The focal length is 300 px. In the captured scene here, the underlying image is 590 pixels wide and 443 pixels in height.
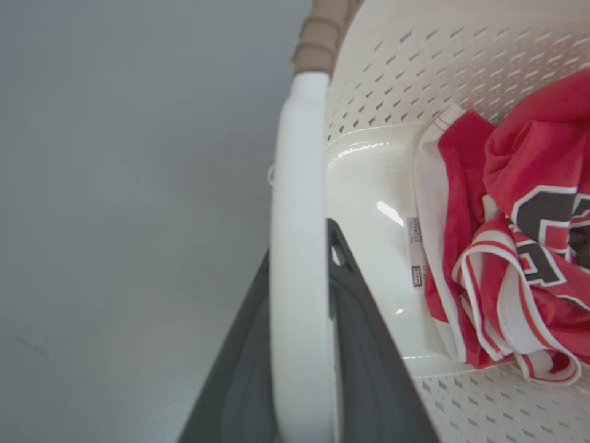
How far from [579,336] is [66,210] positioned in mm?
344

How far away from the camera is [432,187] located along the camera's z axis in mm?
189

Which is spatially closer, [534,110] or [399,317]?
[534,110]

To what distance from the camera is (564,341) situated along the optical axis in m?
0.151

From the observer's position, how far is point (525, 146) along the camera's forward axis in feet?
0.405

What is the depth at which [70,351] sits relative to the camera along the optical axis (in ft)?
0.747

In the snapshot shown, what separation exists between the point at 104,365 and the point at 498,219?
0.284 m

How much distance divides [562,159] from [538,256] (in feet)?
0.152

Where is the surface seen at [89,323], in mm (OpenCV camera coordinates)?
(-157, 78, 229)

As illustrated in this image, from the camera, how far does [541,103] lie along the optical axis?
0.125m

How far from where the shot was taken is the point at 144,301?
0.231 metres

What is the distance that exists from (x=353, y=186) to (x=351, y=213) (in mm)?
19

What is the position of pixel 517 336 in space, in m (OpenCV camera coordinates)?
(0.117, 0.060, 0.155)

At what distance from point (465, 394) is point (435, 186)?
131mm

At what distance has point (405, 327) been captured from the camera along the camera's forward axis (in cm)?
20.7

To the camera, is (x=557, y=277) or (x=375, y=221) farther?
(x=375, y=221)

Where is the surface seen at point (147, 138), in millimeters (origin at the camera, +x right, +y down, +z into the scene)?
(-116, -66, 235)

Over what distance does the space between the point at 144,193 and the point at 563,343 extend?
11.19 inches

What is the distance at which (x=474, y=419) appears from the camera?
0.170 metres

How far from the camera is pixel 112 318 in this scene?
230 millimetres
